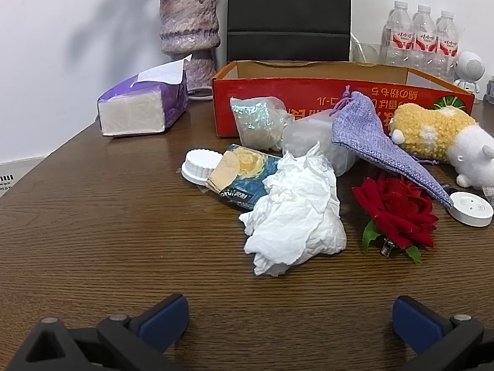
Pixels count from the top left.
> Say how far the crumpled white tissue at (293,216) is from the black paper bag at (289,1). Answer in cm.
approximately 55.9 cm
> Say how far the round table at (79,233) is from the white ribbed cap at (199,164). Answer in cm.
approximately 11.3 cm
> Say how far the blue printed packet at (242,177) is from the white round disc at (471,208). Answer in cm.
approximately 18.2 cm
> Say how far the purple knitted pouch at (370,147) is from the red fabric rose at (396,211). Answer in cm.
approximately 4.4 cm
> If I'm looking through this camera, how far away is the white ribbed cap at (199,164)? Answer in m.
approximately 0.249 m
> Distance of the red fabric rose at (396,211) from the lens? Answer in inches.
approximately 7.4 in
